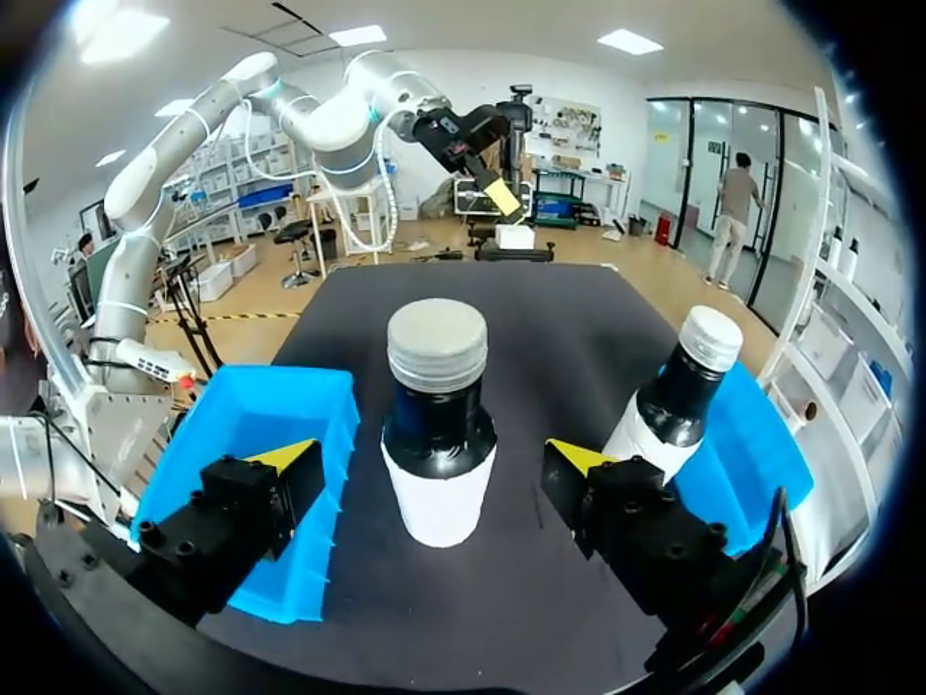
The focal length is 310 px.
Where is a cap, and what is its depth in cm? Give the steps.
Pixel: (436, 336)
Endpoints: (388, 346), (486, 346)
Apparent size = 486 − 388 = 98 px
True size ≈ 3.6 cm
Depth = focal length × true size / apparent size = 310 × 3.6 / 98 = 11.4 cm
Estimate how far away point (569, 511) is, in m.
0.08
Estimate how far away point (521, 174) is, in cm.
225.0
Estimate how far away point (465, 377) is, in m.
0.11
